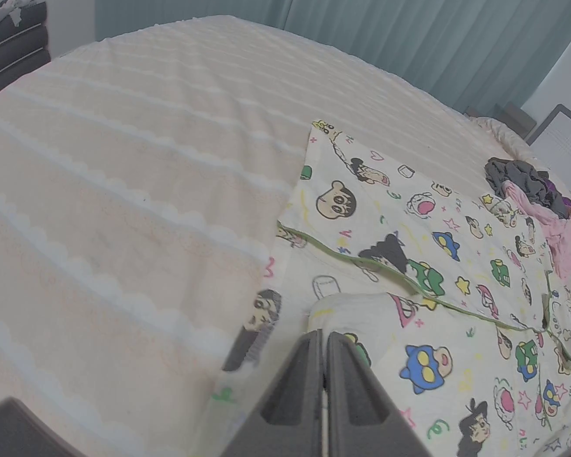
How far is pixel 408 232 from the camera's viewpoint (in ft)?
0.75

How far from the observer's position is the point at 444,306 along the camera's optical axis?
0.18 meters

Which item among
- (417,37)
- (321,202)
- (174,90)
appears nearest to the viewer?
(321,202)

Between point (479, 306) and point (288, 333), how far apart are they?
21.6 cm

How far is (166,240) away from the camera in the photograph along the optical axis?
17.1 centimetres

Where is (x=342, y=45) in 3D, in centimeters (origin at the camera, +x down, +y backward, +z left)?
(-109.4, -108.2, -30.4)

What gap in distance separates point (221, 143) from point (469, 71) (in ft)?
5.42

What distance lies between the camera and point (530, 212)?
0.34 m

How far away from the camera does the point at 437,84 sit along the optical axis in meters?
1.07

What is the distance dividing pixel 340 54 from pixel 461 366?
113.0 cm

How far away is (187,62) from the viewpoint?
38.5 centimetres

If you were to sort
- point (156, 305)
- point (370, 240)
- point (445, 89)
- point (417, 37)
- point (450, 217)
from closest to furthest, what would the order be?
point (156, 305) → point (370, 240) → point (450, 217) → point (417, 37) → point (445, 89)

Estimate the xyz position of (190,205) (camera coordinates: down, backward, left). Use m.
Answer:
(-0.019, -0.194, 0.084)

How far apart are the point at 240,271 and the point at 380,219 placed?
0.461ft

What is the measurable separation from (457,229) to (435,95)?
1.43m

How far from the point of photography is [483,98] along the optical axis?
107.6cm

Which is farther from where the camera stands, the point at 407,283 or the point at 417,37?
the point at 417,37

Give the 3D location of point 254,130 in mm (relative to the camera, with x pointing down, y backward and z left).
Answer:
(-127, -282, 43)

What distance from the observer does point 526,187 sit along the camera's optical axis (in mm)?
378

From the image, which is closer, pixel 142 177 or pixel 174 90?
pixel 142 177

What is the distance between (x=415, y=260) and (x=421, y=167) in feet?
0.73

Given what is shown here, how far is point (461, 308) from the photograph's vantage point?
6.92 inches

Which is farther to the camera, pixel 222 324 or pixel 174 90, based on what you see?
pixel 174 90
